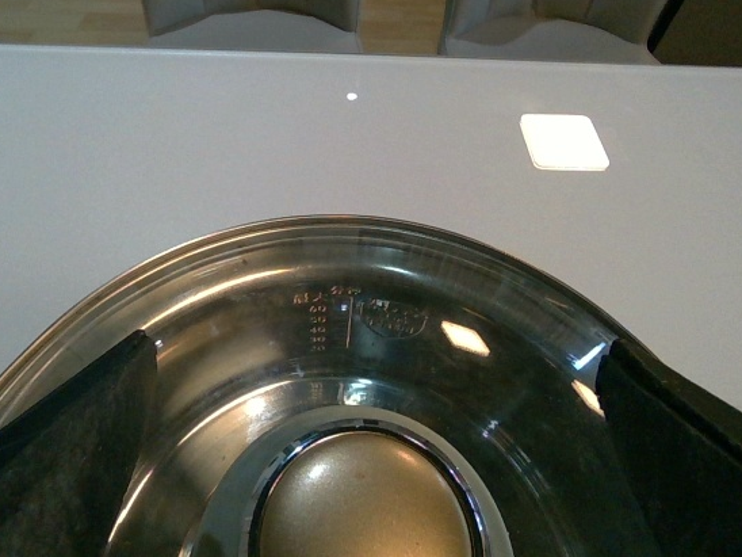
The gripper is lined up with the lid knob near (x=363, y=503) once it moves 0.2 centimeters left and 1.9 centimeters down.
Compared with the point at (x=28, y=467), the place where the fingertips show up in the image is higher.
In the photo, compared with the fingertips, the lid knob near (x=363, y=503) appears lower.
